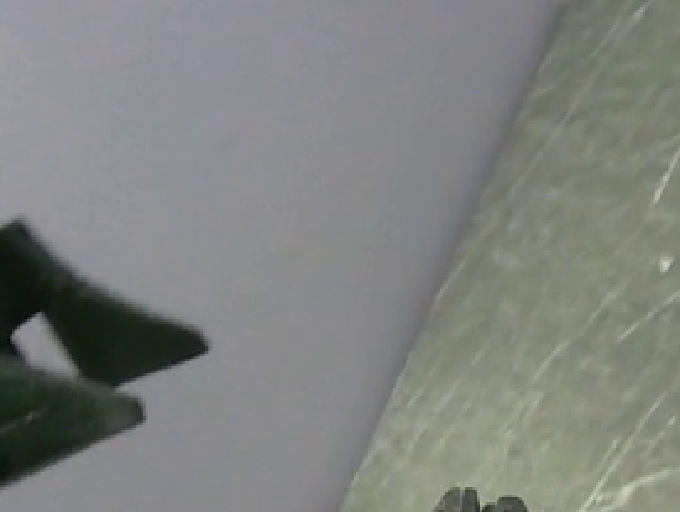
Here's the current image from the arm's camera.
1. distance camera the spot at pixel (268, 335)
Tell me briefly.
Roughly 100.8 cm.
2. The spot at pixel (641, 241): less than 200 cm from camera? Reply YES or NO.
YES
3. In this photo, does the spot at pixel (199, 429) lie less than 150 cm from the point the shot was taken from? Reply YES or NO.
YES
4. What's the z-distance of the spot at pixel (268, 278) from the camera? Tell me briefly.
Around 100.0 cm.
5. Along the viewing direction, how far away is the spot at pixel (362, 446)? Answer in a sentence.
The depth is 106.3 cm.
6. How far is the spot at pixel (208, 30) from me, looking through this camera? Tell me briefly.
Estimated at 95.4 cm.
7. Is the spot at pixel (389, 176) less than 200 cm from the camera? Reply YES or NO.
YES
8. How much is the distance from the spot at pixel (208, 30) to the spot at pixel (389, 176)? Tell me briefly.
Just about 22.1 cm.
